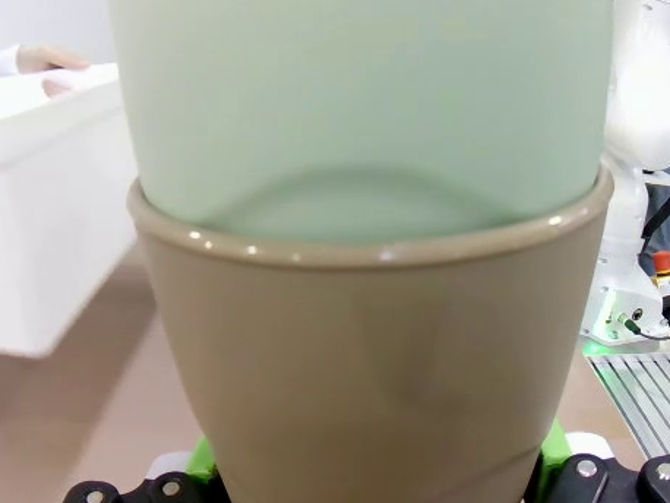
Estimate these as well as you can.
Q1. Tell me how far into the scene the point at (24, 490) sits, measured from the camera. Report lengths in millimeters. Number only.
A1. 302

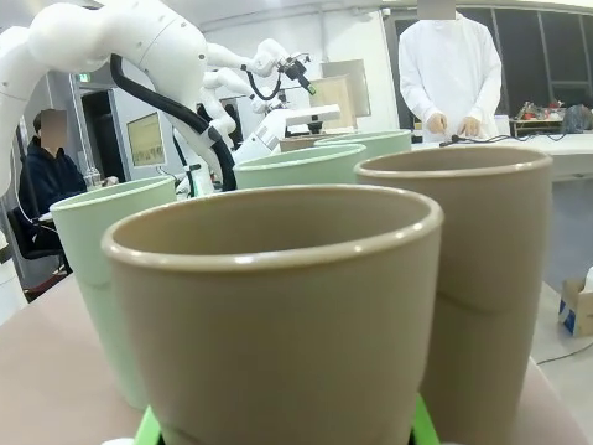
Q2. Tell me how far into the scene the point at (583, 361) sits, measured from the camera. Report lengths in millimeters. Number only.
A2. 1572

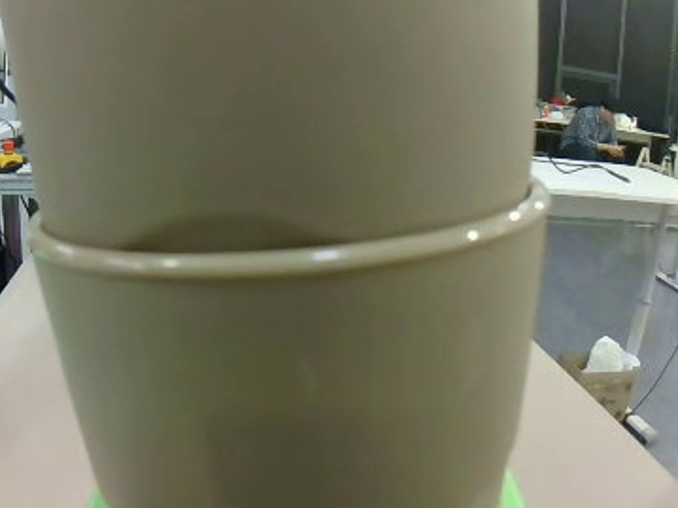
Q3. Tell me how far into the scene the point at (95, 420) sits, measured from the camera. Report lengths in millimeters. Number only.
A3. 79

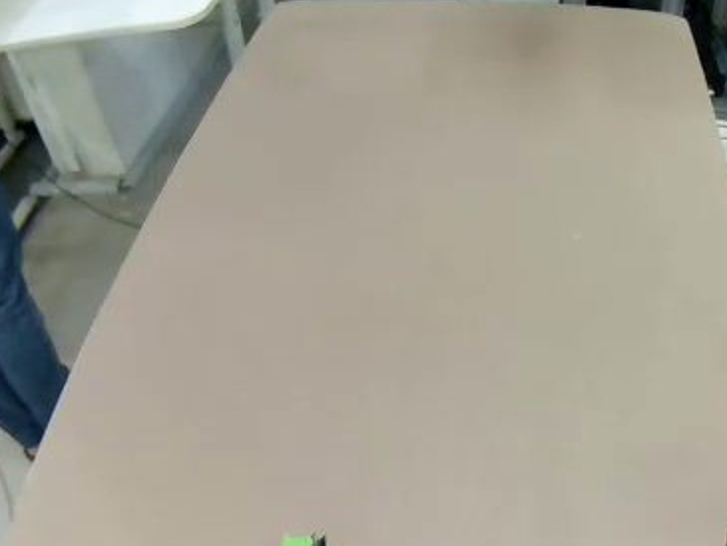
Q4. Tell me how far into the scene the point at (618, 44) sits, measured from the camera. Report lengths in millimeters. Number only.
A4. 890

